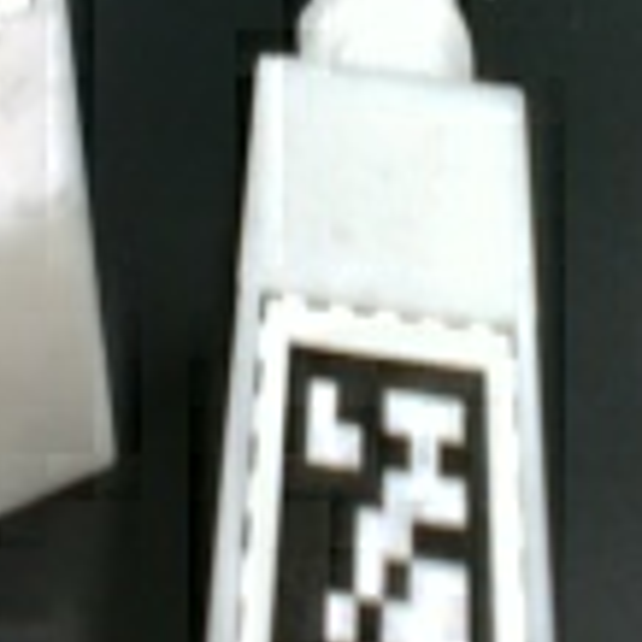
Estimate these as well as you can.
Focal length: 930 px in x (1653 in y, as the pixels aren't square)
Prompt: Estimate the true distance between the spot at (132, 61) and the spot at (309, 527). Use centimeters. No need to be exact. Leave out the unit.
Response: 7

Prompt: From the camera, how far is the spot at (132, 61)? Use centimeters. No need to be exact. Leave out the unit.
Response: 15

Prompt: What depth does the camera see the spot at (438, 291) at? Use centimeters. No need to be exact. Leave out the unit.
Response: 10

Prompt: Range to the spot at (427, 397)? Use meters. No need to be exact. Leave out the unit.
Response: 0.09

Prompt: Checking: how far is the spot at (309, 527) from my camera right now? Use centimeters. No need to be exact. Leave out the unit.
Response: 9

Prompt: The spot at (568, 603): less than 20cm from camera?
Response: Yes.

